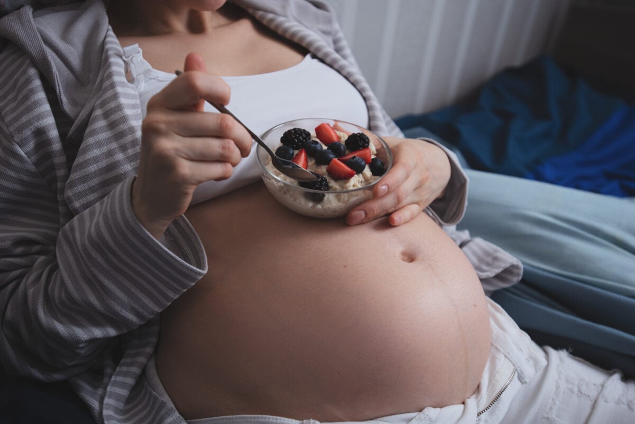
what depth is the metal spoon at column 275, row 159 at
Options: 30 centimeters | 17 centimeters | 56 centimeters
56 centimeters
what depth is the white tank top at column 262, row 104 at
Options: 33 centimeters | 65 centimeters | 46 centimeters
65 centimeters
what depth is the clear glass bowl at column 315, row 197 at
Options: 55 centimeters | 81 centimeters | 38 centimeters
55 centimeters
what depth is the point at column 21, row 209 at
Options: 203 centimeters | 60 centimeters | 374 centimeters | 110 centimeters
60 centimeters
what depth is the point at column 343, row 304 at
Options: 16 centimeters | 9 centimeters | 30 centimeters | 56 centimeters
56 centimeters
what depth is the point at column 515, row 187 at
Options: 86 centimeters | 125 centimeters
86 centimeters
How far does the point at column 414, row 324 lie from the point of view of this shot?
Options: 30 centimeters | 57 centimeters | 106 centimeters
57 centimeters
